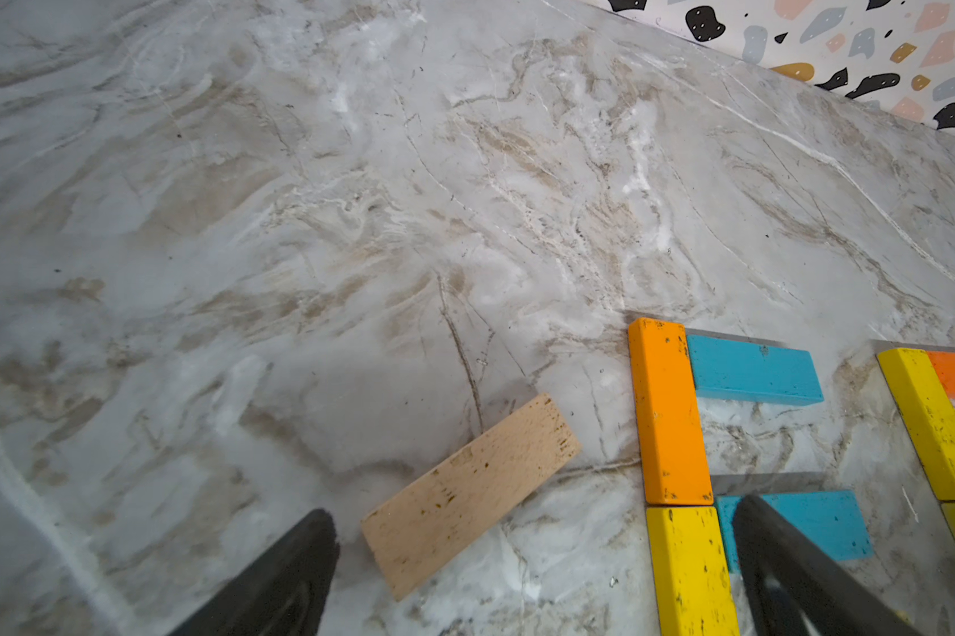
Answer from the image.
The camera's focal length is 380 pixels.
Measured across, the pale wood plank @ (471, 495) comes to 30mm.
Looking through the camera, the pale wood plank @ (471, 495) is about 152mm away.
